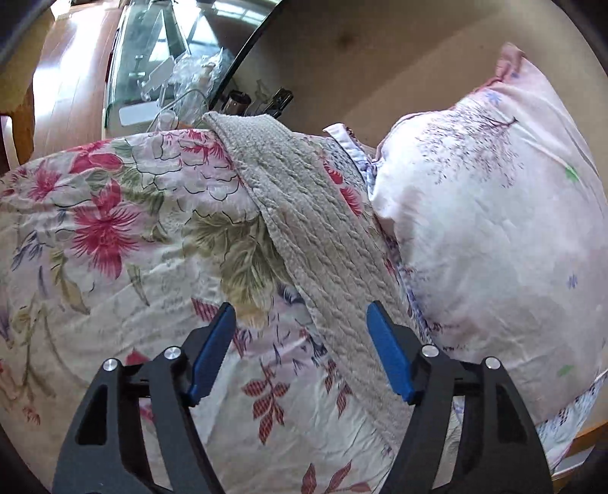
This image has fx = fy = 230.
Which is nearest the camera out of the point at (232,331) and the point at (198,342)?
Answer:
the point at (198,342)
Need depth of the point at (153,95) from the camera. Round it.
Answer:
34 centimeters
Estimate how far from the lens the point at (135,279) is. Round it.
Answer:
10 centimeters
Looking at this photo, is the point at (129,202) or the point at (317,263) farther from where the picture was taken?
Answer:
the point at (317,263)
